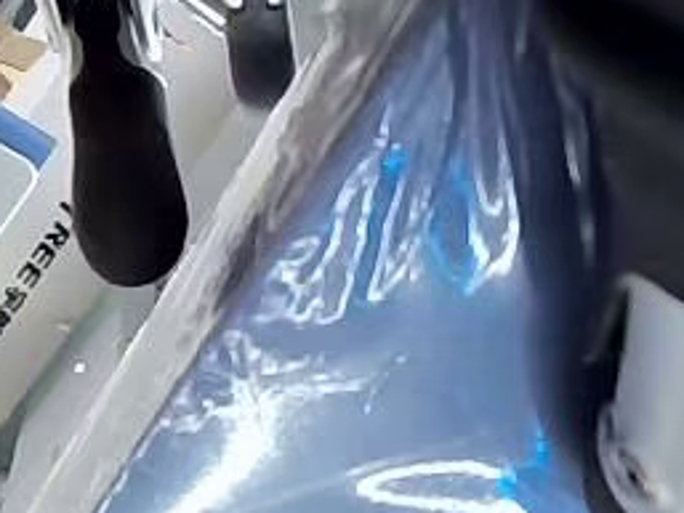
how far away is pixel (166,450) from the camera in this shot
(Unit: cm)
~9.8 cm
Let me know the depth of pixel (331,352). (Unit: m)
~0.090 m
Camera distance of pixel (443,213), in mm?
~82 mm
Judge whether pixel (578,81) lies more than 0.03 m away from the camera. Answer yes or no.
yes
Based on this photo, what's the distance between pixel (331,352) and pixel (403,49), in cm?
~3.4 cm
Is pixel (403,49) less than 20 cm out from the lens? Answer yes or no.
yes
